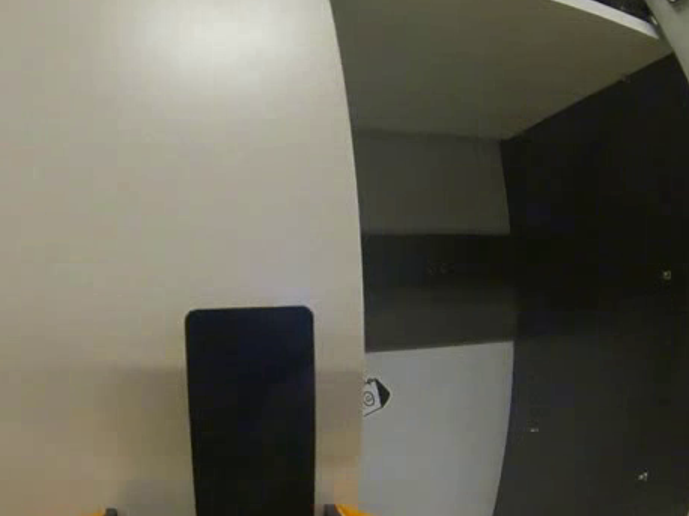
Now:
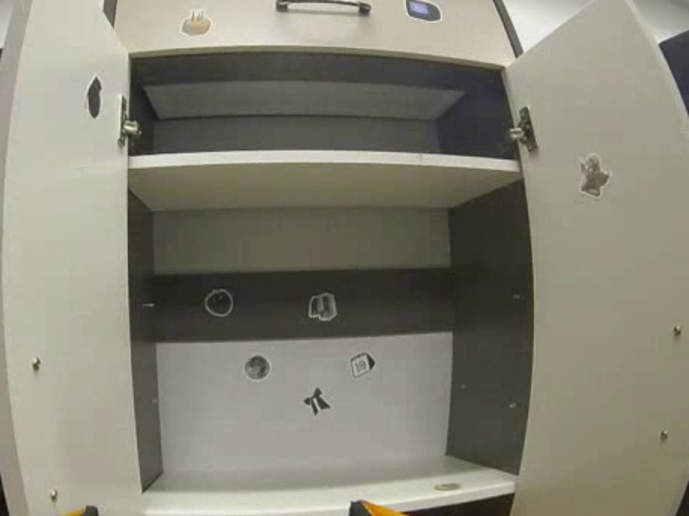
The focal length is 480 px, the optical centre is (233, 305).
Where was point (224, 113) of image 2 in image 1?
hidden
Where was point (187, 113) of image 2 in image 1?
hidden
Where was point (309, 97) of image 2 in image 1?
out of view
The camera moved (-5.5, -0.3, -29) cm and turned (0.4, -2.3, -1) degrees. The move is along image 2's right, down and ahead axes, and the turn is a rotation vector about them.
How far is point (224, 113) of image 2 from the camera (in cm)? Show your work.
Same point in image 1: hidden, so can't triangulate
Estimated depth ≈ 66.7 cm
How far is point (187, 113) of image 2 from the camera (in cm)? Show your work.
Same point in image 1: hidden, so can't triangulate
Estimated depth ≈ 65.6 cm
